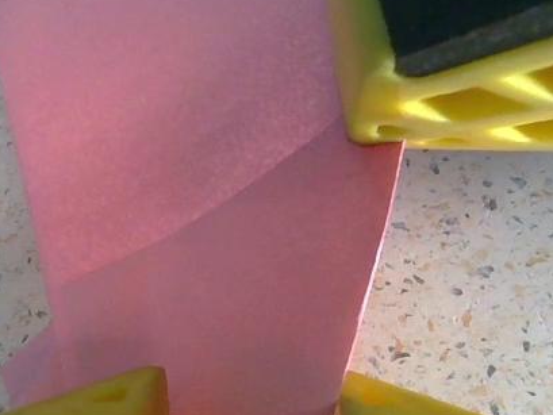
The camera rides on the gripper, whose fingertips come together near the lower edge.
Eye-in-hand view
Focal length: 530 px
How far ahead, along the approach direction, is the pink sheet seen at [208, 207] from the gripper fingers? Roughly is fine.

5 centimetres

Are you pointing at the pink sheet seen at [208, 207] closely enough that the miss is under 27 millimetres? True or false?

true

